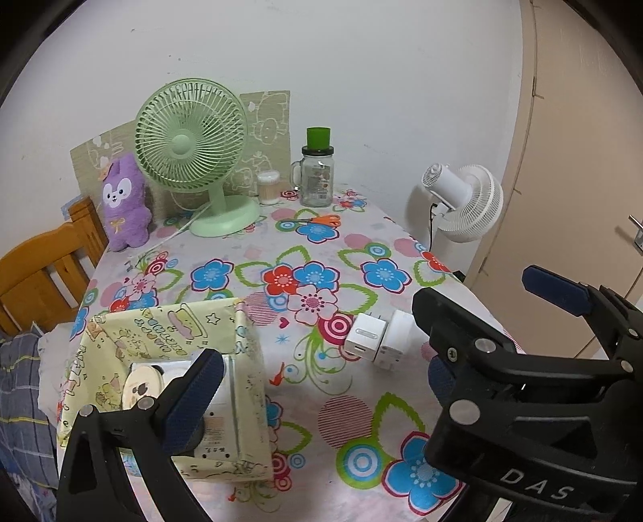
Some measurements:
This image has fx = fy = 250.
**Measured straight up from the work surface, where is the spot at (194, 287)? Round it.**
0 centimetres

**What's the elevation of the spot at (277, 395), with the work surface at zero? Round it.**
0 centimetres

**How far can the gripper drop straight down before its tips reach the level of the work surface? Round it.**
15 centimetres

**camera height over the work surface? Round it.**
26 centimetres

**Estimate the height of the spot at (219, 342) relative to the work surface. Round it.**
5 centimetres

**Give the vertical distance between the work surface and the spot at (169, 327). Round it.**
8 centimetres

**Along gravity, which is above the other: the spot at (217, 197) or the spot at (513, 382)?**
The spot at (513, 382)

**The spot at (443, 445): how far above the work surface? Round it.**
20 centimetres

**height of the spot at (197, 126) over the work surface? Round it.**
23 centimetres

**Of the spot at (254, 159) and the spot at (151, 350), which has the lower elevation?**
The spot at (151, 350)

